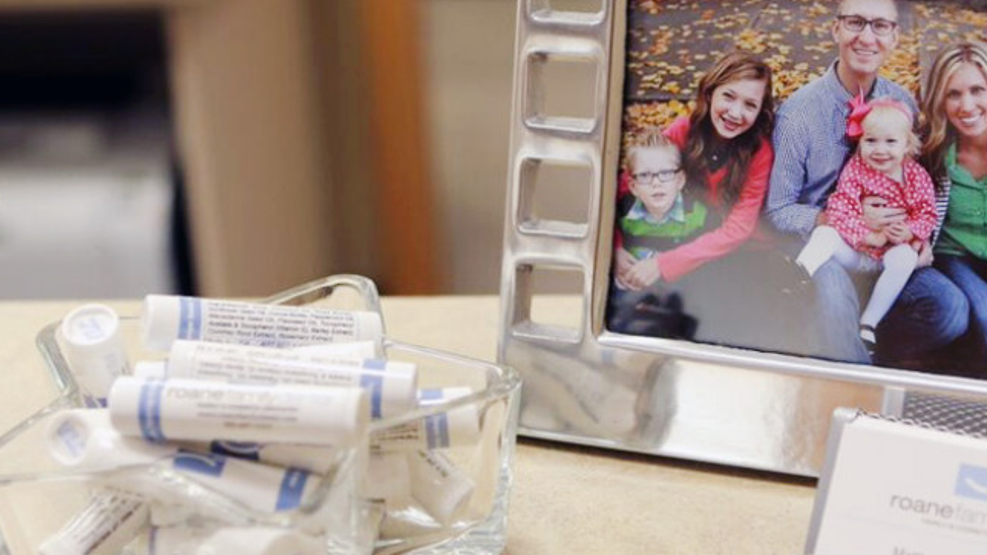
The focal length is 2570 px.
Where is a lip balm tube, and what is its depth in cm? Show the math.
Position in the image: (236, 413)
Edge pixels: (108, 407), (368, 417)
Apparent size = sqrt((368 - 108)^2 + (417 - 407)^2) = 260 px
Real size: about 7.0 cm
Distance = focal length * real size / apparent size = 2570 * 7.0 / 260 = 69.2 cm
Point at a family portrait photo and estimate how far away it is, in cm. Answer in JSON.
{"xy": [897, 167], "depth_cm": 75.9}
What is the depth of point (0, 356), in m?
0.90
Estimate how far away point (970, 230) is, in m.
0.76
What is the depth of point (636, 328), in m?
0.80
